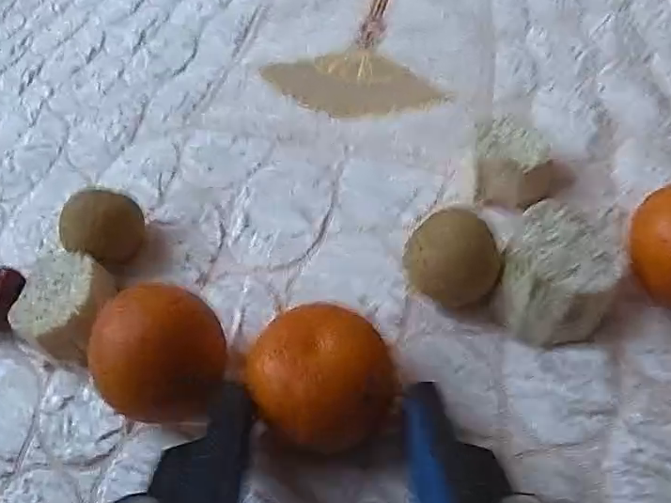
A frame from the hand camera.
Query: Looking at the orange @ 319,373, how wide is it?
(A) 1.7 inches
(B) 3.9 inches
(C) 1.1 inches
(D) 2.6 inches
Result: (C)
